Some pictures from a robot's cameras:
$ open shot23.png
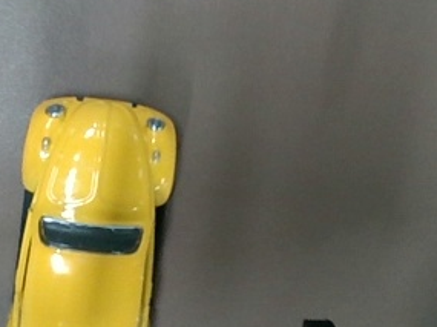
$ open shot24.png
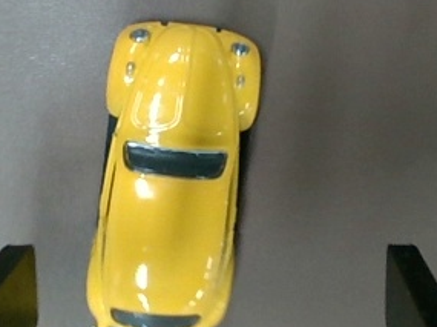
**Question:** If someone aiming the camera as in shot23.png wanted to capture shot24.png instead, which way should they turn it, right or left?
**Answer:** left

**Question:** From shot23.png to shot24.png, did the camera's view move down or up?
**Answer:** down

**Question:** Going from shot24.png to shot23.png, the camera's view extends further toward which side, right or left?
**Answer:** right

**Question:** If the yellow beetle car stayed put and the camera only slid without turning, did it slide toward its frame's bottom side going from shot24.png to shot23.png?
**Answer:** no

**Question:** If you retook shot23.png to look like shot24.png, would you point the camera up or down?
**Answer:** down

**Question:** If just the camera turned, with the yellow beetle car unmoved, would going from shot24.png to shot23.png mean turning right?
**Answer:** yes

